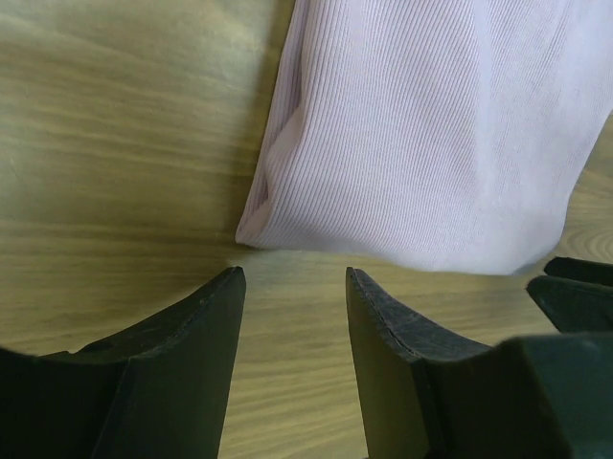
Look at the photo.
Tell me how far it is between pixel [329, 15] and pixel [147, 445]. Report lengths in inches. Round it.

5 inches

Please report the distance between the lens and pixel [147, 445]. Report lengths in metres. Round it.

0.07 metres

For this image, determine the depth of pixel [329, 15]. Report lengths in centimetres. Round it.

12 centimetres

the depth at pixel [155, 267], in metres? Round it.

0.14 metres

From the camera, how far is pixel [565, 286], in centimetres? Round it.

20 centimetres

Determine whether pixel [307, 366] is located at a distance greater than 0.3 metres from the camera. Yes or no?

no

